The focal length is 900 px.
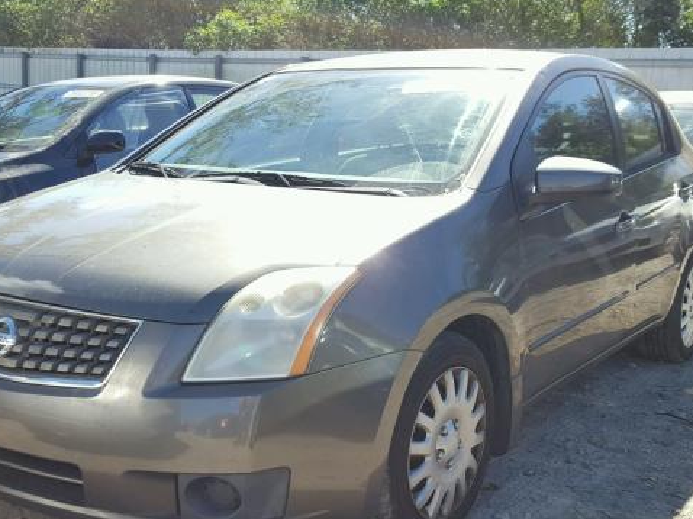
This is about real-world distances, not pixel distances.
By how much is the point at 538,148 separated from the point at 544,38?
69.8ft

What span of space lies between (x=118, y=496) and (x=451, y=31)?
23005 mm

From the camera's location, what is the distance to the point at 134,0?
3345 cm

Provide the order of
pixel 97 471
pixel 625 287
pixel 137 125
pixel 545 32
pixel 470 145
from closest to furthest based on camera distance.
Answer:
pixel 97 471
pixel 470 145
pixel 625 287
pixel 137 125
pixel 545 32

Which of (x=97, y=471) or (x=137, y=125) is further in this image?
(x=137, y=125)

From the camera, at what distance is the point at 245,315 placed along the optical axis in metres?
2.56

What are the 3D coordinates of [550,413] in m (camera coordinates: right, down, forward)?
(1.02, 0.78, 4.54)

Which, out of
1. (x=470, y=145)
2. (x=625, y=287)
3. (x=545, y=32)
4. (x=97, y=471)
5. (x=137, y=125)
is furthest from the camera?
(x=545, y=32)

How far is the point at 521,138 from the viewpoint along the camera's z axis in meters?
3.57

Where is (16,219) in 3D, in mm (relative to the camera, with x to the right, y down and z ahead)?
(-1231, -149, 3314)

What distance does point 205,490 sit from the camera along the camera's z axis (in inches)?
99.7

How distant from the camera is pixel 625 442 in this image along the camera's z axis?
422cm

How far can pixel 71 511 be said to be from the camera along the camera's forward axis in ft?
8.38

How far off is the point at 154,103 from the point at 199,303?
15.4 ft

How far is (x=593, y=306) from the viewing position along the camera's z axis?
156 inches

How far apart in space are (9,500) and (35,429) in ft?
1.06

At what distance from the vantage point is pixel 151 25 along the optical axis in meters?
33.3

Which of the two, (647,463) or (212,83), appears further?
(212,83)

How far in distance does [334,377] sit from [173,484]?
0.54 metres

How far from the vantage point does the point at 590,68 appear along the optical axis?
437 centimetres

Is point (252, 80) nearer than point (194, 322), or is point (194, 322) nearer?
point (194, 322)

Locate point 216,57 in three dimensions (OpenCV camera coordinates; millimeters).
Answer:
(-3031, -4715, 21032)

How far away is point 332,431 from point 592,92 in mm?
2491
